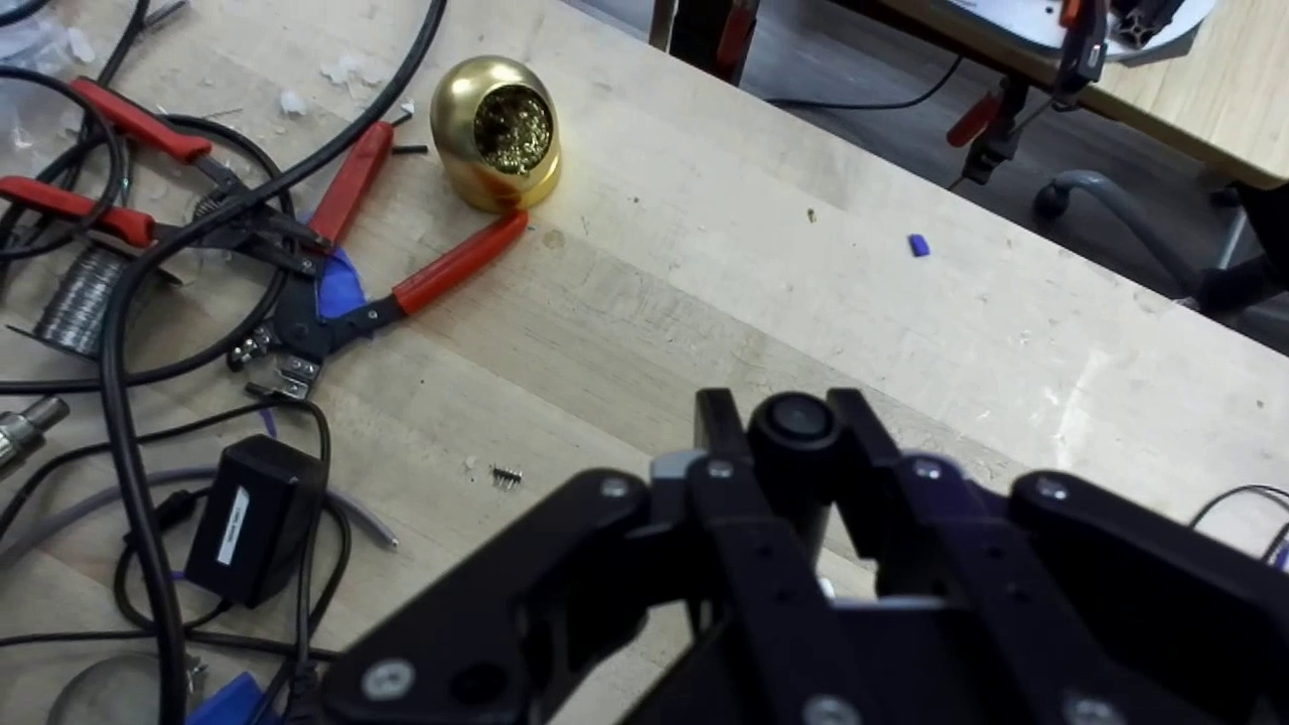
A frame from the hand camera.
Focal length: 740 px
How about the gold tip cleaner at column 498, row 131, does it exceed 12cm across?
no
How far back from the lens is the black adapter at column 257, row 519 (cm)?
33.4cm
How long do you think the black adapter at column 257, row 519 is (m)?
0.075m
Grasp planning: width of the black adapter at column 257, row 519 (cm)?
4.7cm
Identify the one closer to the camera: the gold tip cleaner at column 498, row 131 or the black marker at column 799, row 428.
the black marker
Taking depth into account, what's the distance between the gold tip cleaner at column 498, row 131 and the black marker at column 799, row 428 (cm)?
29.3cm
